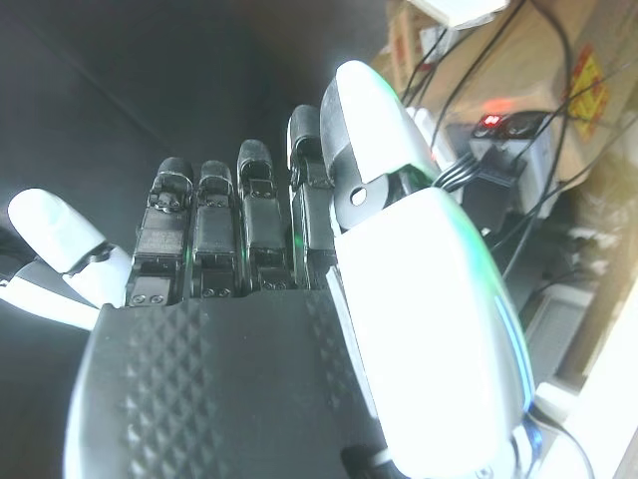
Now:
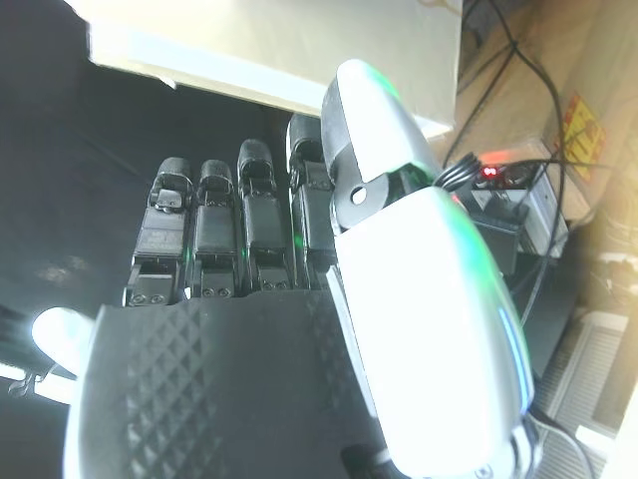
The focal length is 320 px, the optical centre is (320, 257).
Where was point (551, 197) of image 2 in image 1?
[549, 153]
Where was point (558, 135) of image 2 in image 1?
[565, 88]
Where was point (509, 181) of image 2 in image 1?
[511, 131]
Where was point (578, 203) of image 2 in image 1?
[573, 162]
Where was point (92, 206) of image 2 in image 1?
[43, 117]
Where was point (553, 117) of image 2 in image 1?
[563, 68]
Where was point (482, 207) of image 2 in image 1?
[480, 158]
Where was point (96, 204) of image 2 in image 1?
[48, 115]
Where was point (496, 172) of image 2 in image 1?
[499, 120]
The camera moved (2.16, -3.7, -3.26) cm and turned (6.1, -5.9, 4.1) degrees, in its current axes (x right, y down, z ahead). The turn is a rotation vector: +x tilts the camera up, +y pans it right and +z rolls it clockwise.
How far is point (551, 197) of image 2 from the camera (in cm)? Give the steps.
In image 1: (549, 153)
Lens distortion: too large to triangulate
Depth by eye ≈ 41.9 cm
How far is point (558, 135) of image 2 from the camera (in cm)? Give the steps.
In image 1: (565, 88)
Lens distortion: too large to triangulate
Depth by eye ≈ 40.6 cm
